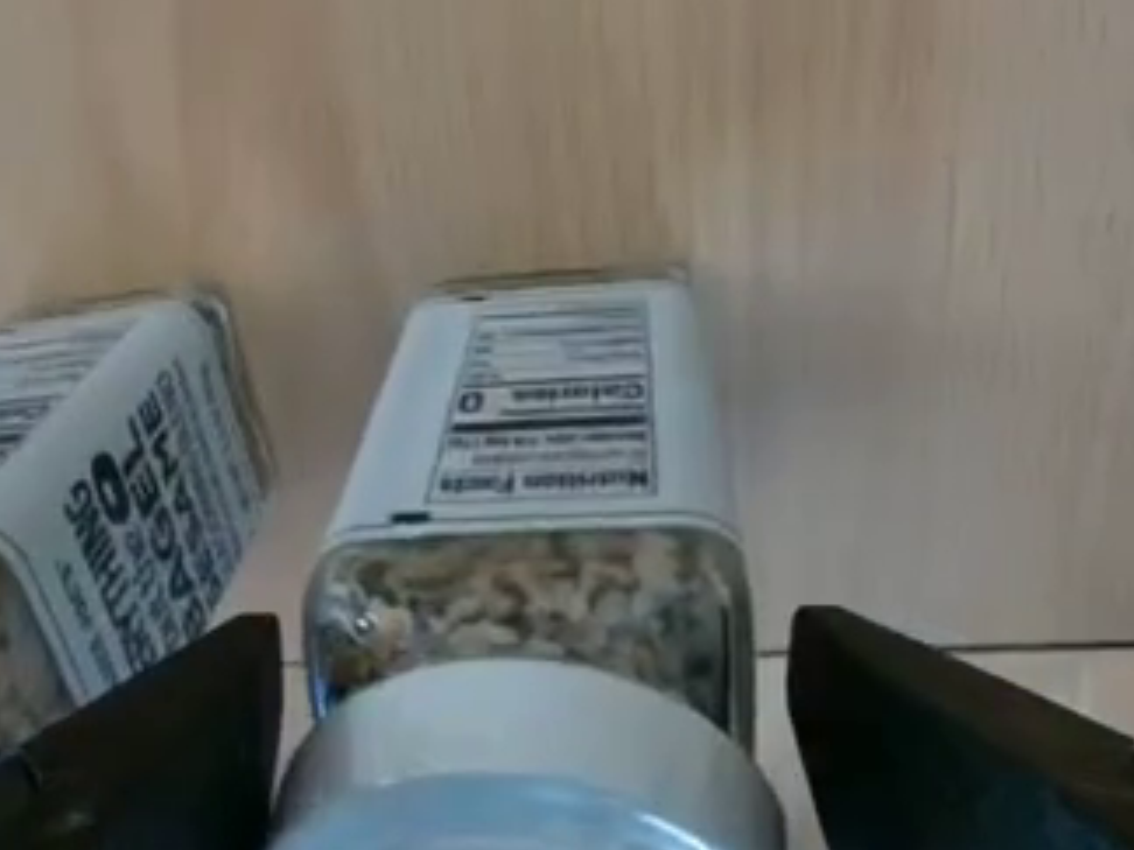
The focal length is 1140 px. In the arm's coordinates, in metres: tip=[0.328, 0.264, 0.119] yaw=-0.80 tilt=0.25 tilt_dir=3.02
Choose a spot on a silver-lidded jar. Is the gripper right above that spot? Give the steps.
Silver-lidded jar: pixel (519, 610)
Going straight down, the gripper lands at: (546, 656)
Gap right in the picture ≈ -0.002 m
Gap up in the picture ≈ 0.006 m
Picture right, in the arm's axes = (cos(yaw), sin(yaw)) = (cos(-0.80), sin(-0.80)) = (0.697, -0.717)
Picture up, in the arm's axes = (-sin(yaw), cos(yaw)) = (0.717, 0.697)
Move = gap right · picture right + gap up · picture up = -0.002 · (0.697, -0.717) + 0.006 · (0.717, 0.697) = (0.003, 0.006) m
Goal = tip + move = (0.328, 0.264) + (0.003, 0.006) = (0.331, 0.270) m
Distance to move = √(0.003² + 0.006²) = 0.007 m
Lined up (within 0.02 m)? 0.007 < 0.02, so yes
